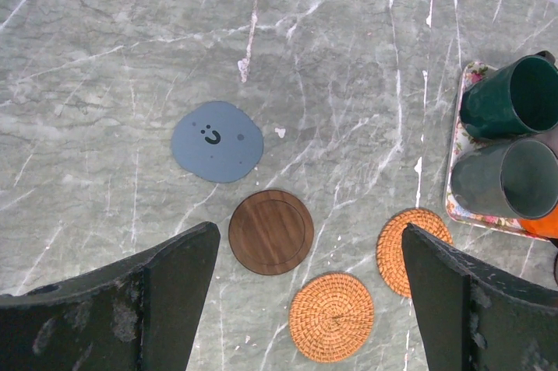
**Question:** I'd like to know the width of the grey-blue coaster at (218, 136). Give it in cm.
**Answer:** I'd put it at 8.4 cm.

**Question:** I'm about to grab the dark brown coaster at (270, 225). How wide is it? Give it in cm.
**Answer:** roughly 8.8 cm

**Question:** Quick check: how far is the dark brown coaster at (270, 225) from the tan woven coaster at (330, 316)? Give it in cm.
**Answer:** It comes to 12.2 cm.

